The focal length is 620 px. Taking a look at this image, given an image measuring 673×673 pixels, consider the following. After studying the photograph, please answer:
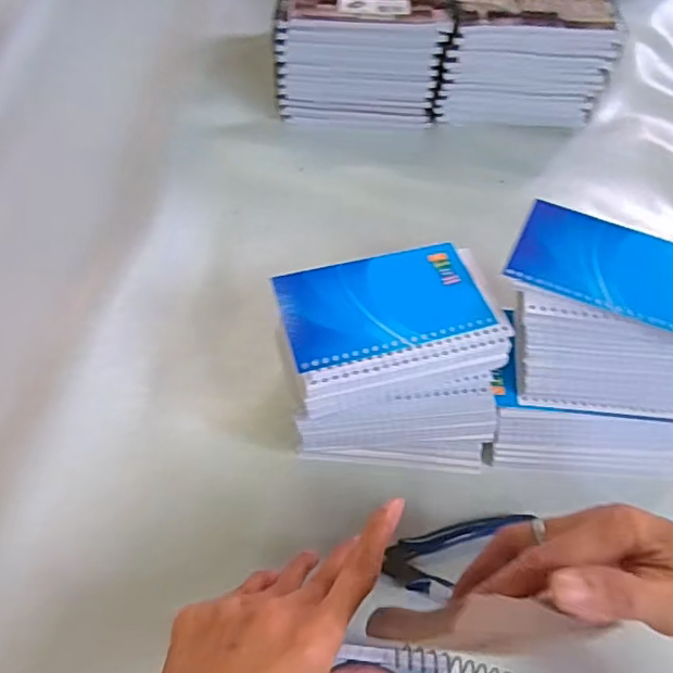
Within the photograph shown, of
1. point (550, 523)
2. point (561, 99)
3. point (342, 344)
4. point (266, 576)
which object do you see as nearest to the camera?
point (550, 523)

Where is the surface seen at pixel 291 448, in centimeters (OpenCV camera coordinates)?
(-3.2, 8.0, 44.9)

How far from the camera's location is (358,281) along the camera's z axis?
41.7 centimetres

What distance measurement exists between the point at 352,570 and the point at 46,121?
23.81 inches

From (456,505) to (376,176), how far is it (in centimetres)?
32.9

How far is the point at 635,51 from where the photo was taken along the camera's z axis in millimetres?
716

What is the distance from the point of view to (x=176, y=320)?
1.686ft

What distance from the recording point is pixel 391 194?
59.0 cm

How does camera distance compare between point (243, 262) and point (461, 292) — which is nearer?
point (461, 292)

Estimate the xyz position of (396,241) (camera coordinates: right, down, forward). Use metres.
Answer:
(0.055, -0.087, 0.562)

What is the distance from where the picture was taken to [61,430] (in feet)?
1.484

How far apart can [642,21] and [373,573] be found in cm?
78.7

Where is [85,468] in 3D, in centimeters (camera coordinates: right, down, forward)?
(-17.1, 9.0, 43.8)

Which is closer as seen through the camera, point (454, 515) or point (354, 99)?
point (454, 515)

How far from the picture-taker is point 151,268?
1.763 feet

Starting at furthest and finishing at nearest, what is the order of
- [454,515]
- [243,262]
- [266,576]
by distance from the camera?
[243,262]
[454,515]
[266,576]

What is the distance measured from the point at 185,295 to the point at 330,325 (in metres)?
0.185

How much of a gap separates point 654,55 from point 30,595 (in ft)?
2.659

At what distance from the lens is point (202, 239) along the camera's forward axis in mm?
564

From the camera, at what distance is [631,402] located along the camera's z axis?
15.44 inches

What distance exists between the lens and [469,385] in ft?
1.328

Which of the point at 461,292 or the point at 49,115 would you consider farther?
the point at 49,115

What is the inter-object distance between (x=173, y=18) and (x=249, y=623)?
2.414 feet
